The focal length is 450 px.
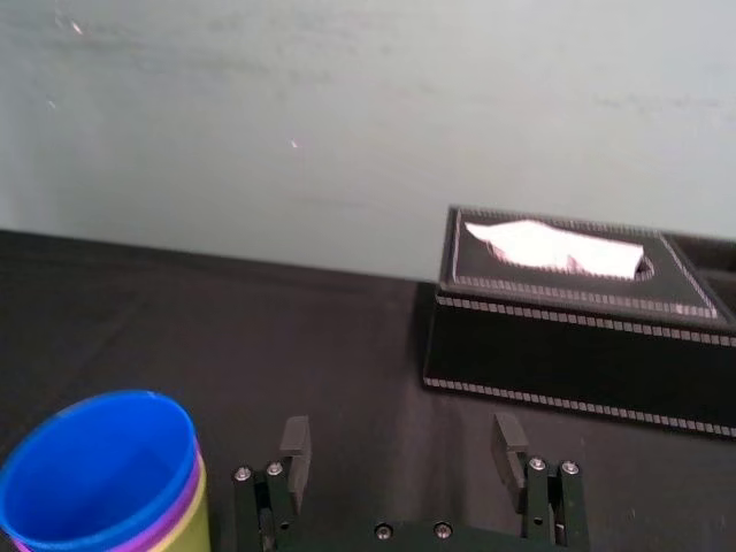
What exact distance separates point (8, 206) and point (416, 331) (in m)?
0.870

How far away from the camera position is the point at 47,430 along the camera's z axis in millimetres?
177

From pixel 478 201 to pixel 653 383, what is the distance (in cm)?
42.0

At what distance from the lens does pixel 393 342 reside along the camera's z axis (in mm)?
382

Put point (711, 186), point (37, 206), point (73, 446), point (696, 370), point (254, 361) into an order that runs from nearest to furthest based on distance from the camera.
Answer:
point (73, 446) → point (696, 370) → point (254, 361) → point (711, 186) → point (37, 206)

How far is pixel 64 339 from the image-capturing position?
0.368 meters

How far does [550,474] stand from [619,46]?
0.566m

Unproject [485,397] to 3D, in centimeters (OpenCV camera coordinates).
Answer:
(8.2, 8.3, 32.8)

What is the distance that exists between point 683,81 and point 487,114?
230 millimetres

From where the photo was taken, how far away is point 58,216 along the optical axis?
2.730ft

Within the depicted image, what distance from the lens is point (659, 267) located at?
1.024ft

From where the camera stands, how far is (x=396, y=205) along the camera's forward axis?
696 millimetres

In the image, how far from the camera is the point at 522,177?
2.085 ft

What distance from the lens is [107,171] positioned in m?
0.761

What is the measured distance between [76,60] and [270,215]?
0.358 metres

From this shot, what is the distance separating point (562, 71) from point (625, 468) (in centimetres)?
47.2

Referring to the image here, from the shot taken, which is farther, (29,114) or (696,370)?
(29,114)

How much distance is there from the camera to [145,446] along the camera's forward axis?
207mm

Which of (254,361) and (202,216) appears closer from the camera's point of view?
(254,361)

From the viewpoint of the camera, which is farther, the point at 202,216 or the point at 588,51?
the point at 202,216

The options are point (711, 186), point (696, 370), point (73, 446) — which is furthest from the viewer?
point (711, 186)

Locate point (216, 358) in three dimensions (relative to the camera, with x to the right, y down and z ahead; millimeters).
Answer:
(-123, 59, 357)

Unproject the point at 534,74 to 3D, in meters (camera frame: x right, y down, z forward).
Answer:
(0.202, -0.262, 0.564)
